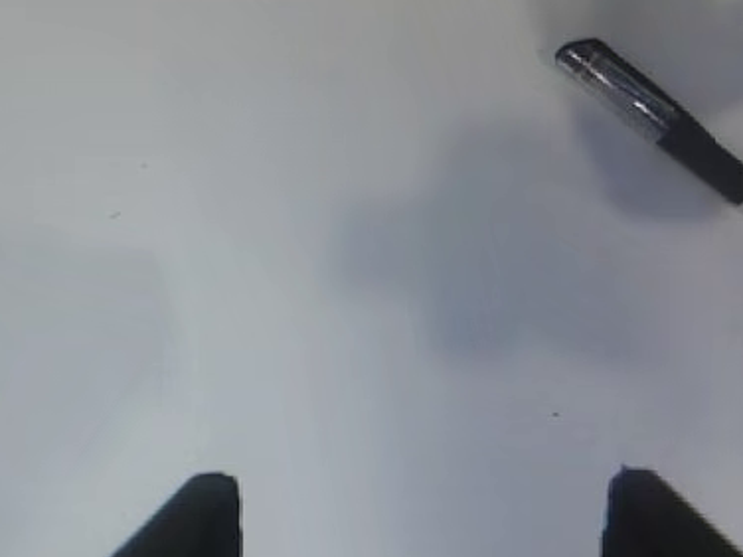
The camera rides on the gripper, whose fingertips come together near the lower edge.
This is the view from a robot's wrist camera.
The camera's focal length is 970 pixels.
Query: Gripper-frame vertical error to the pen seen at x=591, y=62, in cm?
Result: 3 cm up
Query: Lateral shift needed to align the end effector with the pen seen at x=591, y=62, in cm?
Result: 5 cm to the right
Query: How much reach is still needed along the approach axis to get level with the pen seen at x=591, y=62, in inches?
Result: 7 in
